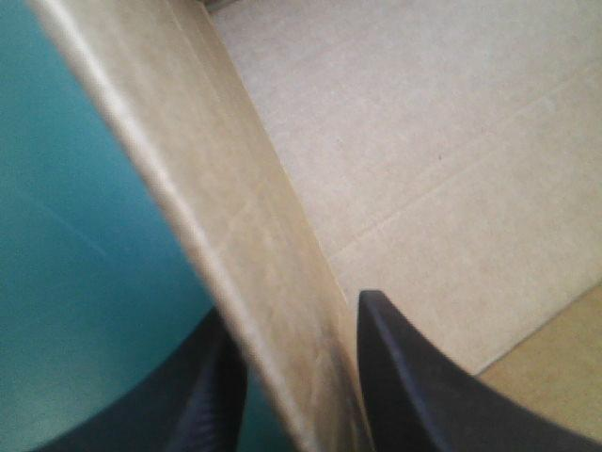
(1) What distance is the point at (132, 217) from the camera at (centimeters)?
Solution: Close to 27.1 cm.
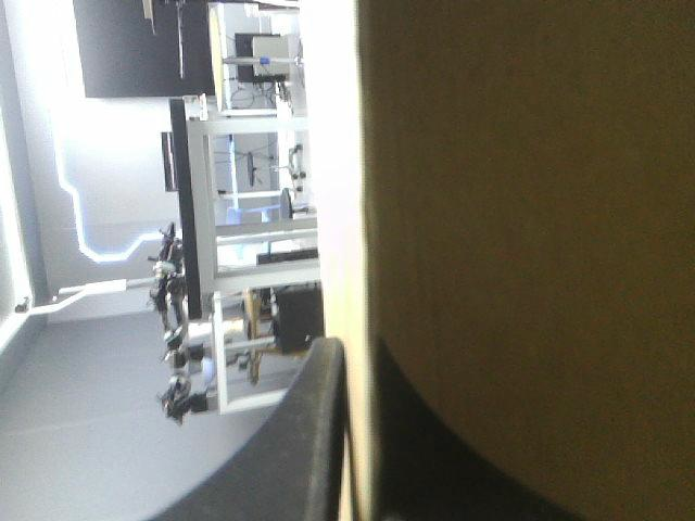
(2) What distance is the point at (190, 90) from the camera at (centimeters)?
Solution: Close to 422.3 cm.
